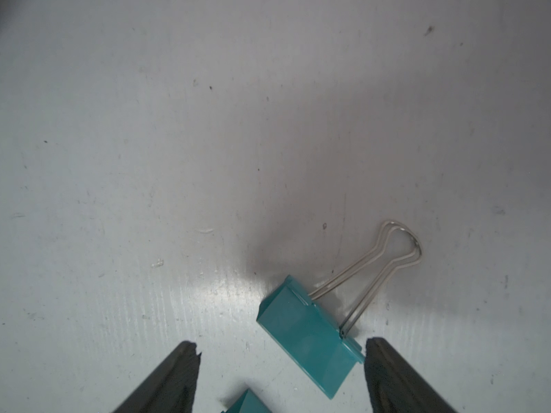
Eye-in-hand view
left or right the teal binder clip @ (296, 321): Right.
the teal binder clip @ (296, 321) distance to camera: 111 mm.
